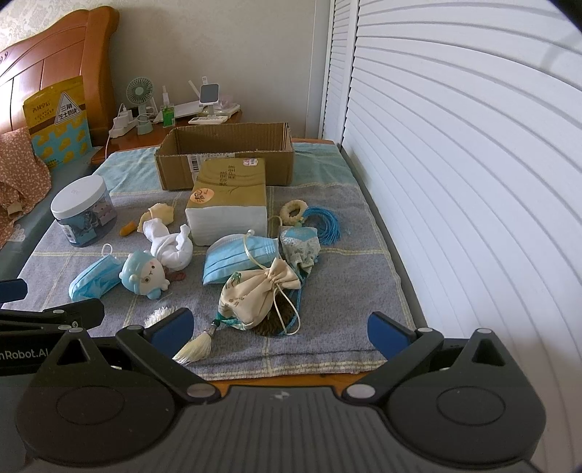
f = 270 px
Depth reading at the doll at pixel 145,273?
1) 146 millimetres
2) 255 millimetres
Answer: 2
Camera-to-small patterned pouch at pixel 299,245 range?
1) 1527 millimetres
2) 889 millimetres
3) 302 millimetres
4) 518 millimetres
Answer: 3
How far is the spot at pixel 365,283 from where the picture was taken?
1) 192 millimetres
2) 80 millimetres
3) 124 millimetres
4) 298 millimetres
Answer: 4
Check: the spot at pixel 192,364 nearer than 180 millimetres to camera?
1) No
2) Yes
Answer: 1
So how far away from us is the spot at pixel 244,81 in this picture?
1) 532 millimetres
2) 1652 millimetres
3) 937 millimetres
4) 302 millimetres
Answer: 3
Give me the range from the camera to the spot at pixel 154,103.
1) 885 millimetres
2) 522 millimetres
Answer: 1
Is it the spot at pixel 511,285 or the spot at pixel 193,54 that's farther from the camera?
1) the spot at pixel 511,285
2) the spot at pixel 193,54
Answer: 2
